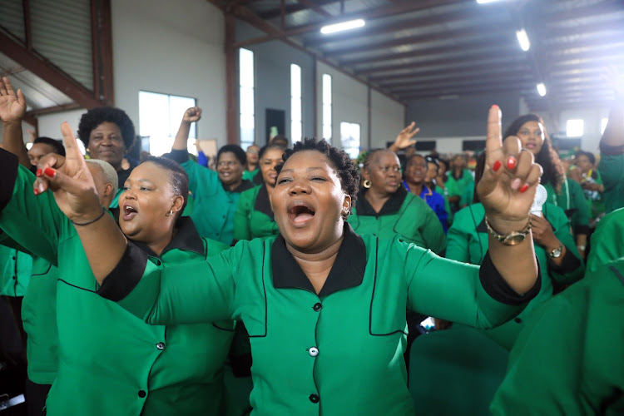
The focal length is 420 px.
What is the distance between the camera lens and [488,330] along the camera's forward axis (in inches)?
78.5

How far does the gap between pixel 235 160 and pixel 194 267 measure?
2881mm

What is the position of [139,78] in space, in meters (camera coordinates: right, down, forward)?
(-3.93, -2.94, 9.65)

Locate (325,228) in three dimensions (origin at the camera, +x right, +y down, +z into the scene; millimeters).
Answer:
(44, 65, 1346)

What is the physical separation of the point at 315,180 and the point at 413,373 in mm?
1169

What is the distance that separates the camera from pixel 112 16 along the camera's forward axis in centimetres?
909

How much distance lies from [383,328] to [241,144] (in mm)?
11603

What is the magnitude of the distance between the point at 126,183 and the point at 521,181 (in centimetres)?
138

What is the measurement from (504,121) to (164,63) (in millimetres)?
16023

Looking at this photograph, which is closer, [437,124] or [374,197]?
[374,197]

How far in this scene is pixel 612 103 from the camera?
2562 mm

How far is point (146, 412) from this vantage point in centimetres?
145

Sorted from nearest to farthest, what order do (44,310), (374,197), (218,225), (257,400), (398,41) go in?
(257,400) < (44,310) < (374,197) < (218,225) < (398,41)

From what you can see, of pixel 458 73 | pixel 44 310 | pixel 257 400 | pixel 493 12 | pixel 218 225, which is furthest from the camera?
pixel 458 73

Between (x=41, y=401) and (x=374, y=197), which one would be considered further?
(x=374, y=197)

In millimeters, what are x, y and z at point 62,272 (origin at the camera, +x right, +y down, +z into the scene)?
(-856, 222, 1457)

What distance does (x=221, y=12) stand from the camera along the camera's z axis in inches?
462

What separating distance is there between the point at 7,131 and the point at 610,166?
10.6 feet

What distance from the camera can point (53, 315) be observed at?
5.52 feet

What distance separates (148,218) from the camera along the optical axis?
1644 millimetres

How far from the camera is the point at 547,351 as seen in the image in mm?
751

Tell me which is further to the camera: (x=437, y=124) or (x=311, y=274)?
(x=437, y=124)

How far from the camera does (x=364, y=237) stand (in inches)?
57.0
